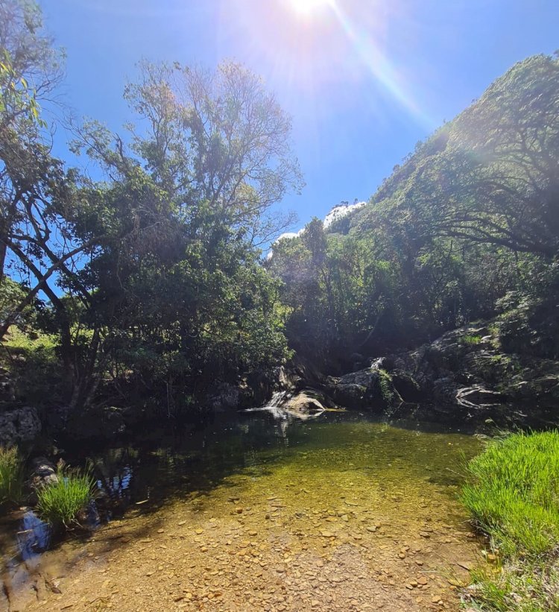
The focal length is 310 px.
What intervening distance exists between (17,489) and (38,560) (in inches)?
92.7

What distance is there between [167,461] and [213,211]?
1132cm

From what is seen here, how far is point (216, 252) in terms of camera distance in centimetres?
1505

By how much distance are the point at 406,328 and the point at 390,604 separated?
110 feet

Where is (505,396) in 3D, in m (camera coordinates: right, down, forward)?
(10.81, 4.31, 14.98)

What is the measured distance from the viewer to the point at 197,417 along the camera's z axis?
1891 cm

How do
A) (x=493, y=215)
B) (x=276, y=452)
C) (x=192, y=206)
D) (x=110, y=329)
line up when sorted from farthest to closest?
(x=493, y=215), (x=192, y=206), (x=110, y=329), (x=276, y=452)

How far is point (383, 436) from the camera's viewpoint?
37.0ft

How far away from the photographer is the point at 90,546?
15.7 ft

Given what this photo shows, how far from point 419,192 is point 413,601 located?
64.7 ft

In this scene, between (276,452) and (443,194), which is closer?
(276,452)

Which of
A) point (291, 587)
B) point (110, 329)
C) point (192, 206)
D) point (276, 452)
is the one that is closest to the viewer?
point (291, 587)

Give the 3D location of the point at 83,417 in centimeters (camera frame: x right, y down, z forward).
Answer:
(-824, 469, 1316)

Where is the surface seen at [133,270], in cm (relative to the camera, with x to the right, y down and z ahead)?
(-604, -148, 1298)

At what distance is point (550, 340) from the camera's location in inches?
632

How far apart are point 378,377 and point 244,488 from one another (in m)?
16.1

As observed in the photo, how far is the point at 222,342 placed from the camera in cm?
1566

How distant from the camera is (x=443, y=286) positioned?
110ft

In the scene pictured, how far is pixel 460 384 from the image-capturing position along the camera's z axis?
58.9ft

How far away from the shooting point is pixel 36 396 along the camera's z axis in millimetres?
12711

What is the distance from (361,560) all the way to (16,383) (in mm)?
14469

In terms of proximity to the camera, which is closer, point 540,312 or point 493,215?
point 540,312

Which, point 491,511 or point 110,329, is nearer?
point 491,511
